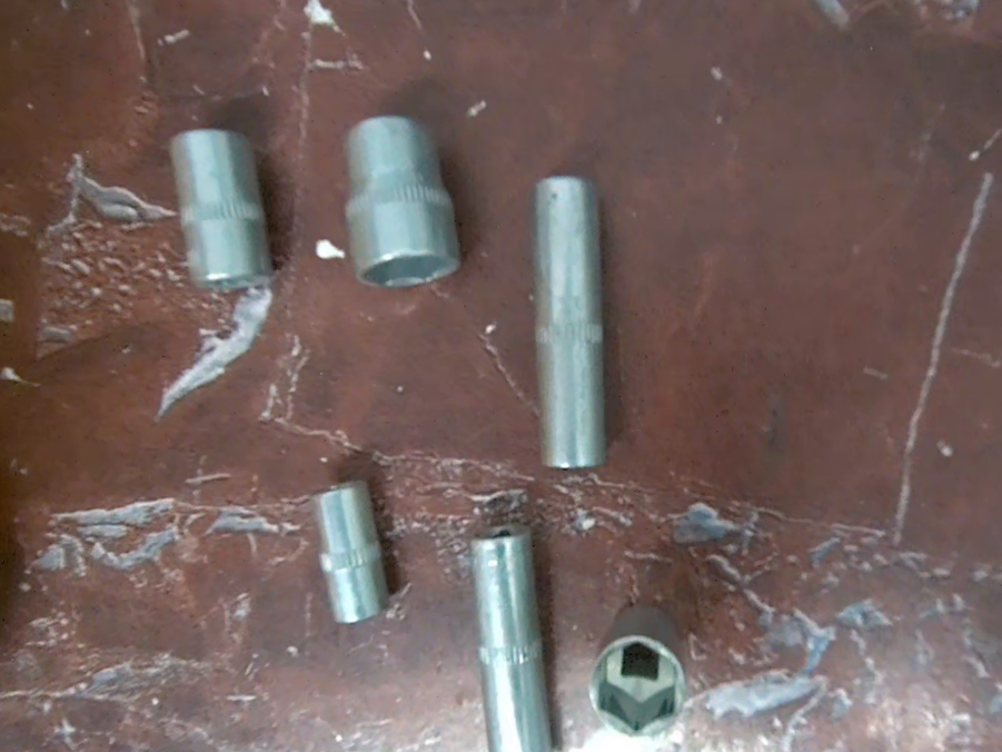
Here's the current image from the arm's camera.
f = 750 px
### Sliding a ruler held flat across the picture from its top edge downward, which of the short hex socket near 211,156 or the silver socket near 501,560 does the ruler reach first?
(a) the short hex socket
(b) the silver socket
a

### If the long socket near 567,207 is tapped gently on its left side as the camera sees it, so it shifts a bit, are the short hex socket near 211,156 and the long socket near 567,207 closer together or further apart afterwards?
(a) closer together
(b) further apart
b

### If you flipped this picture across its horizontal axis, on which side of the long socket near 567,207 would the short hex socket near 211,156 be: left or right?
(a) right
(b) left
b

